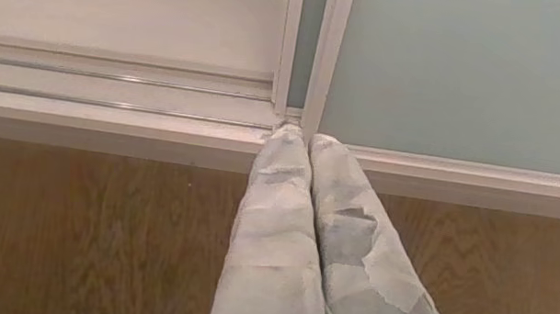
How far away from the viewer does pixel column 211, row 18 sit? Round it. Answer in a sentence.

The photo places pixel column 211, row 18 at a depth of 77 centimeters.

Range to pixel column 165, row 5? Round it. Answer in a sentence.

Pixel column 165, row 5 has a depth from the camera of 77 centimeters.

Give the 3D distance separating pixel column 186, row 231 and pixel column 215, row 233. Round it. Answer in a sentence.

The distance of pixel column 186, row 231 from pixel column 215, row 233 is about 4 centimeters.

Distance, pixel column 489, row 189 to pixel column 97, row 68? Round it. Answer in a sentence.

The Euclidean distance from pixel column 489, row 189 to pixel column 97, row 68 measures 50 centimeters.

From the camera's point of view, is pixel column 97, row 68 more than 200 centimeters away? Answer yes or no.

no

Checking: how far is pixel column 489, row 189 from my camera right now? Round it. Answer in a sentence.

The photo places pixel column 489, row 189 at a depth of 74 centimeters.

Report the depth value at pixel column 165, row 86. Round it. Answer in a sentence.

Pixel column 165, row 86 is at a depth of 73 centimeters.

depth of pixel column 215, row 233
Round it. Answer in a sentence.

Judging by eye, pixel column 215, row 233 is 72 centimeters from the camera.

